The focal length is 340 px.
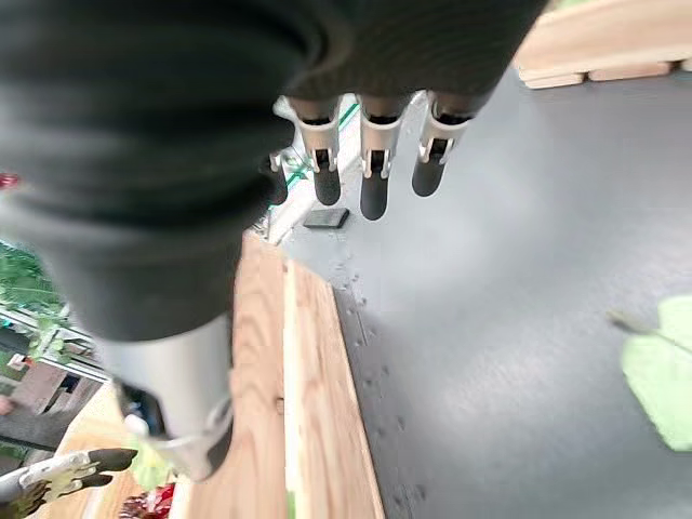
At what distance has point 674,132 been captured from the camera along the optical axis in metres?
0.22

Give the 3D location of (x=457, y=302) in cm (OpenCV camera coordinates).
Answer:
(10.6, 2.1, 28.2)

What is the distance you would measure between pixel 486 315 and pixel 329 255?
0.30m

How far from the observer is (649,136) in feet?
0.77

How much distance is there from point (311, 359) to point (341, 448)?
0.07 meters

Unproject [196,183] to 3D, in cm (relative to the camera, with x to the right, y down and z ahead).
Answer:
(-1.9, -1.3, 4.9)

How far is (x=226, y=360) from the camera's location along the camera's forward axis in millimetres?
70

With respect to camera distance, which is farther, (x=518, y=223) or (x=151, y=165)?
(x=518, y=223)

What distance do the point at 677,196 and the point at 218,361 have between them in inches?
10.66

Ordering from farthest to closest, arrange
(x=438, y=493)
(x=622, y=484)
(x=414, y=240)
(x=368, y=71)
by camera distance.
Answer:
(x=414, y=240) > (x=438, y=493) > (x=622, y=484) > (x=368, y=71)

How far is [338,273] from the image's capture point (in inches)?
18.50

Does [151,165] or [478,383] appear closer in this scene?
[151,165]

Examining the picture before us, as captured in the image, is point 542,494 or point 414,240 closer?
point 542,494

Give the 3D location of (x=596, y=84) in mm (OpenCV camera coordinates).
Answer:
(235, -169, 300)

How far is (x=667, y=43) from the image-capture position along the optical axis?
0.23m

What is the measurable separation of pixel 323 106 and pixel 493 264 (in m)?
0.21

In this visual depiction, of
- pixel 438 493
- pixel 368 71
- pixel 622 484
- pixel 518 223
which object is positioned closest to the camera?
pixel 368 71

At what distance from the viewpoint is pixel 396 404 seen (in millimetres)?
270

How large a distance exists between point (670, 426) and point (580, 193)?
0.17 metres

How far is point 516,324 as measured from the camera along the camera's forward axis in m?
0.23

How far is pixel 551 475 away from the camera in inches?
6.80

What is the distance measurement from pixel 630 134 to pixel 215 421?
0.33m

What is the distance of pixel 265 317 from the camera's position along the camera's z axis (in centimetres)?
28.7
